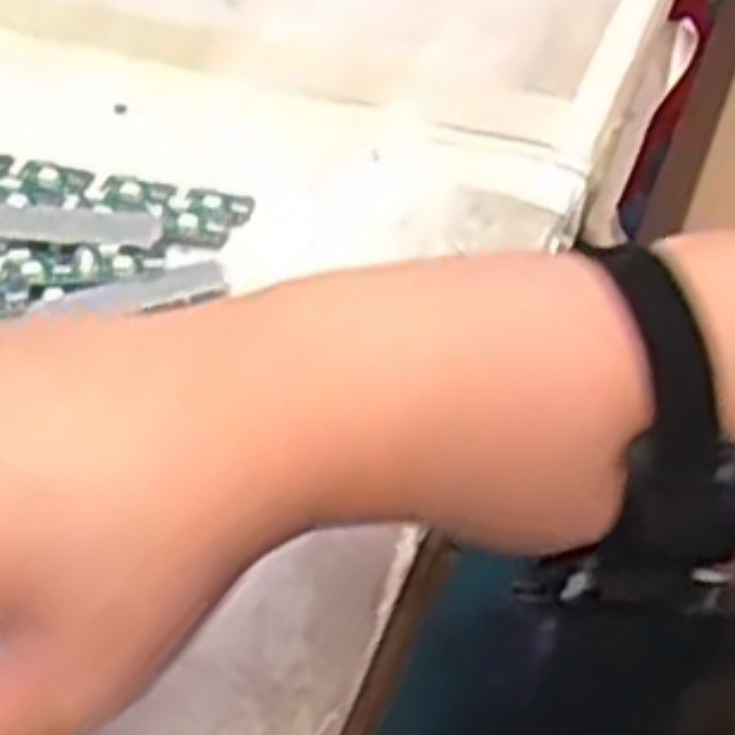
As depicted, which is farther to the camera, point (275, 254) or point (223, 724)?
point (275, 254)

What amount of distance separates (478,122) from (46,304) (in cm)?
17.8

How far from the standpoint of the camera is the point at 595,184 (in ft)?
1.868

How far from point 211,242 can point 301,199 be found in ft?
0.125

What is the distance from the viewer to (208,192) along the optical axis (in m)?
0.545

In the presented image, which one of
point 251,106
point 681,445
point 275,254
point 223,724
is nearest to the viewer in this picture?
point 681,445

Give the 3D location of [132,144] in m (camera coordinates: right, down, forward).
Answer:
(-0.087, -0.083, 0.569)

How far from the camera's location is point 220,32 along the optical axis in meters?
0.623

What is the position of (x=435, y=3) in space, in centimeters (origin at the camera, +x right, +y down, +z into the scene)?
(2.8, -15.2, 63.0)

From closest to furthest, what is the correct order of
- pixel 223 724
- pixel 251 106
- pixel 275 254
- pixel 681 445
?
pixel 681 445 → pixel 223 724 → pixel 275 254 → pixel 251 106

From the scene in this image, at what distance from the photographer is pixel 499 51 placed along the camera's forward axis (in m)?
0.606

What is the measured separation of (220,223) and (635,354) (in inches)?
8.37

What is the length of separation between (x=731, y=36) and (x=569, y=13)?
49.2 cm

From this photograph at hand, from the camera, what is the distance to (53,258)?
521 mm

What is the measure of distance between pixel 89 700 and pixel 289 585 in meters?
0.117

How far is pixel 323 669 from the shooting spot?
1.373ft

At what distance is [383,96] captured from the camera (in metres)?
0.587

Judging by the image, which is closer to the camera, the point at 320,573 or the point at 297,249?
the point at 320,573

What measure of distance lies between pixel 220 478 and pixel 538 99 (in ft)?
1.011

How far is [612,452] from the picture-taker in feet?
1.208

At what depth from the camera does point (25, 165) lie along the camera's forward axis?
556 mm

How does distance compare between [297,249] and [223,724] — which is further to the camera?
[297,249]

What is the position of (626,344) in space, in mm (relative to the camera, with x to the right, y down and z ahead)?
(63, -5, 367)
